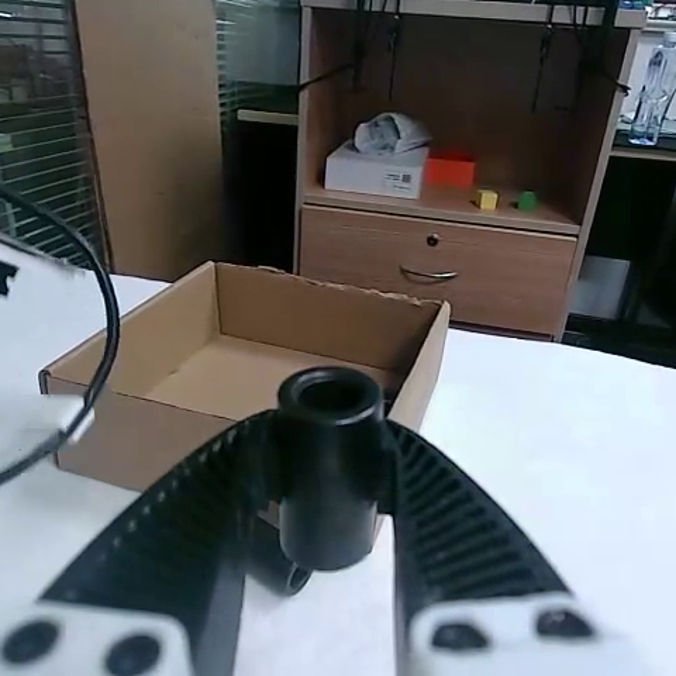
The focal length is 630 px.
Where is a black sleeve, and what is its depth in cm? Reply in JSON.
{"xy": [333, 480], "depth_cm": 13.0}
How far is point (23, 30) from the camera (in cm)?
129.9
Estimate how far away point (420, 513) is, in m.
0.104
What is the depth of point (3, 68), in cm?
131.9
